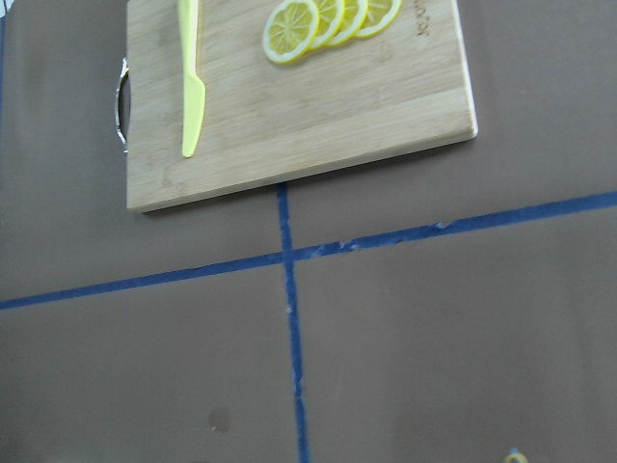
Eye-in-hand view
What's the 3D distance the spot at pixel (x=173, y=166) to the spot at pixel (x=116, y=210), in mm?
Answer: 97
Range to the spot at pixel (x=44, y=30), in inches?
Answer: 22.7
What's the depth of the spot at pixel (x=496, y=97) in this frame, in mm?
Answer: 339
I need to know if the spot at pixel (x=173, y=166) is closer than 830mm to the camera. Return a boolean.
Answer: True
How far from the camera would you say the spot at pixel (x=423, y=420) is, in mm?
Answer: 329
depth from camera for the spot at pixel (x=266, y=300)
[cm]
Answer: 39.3
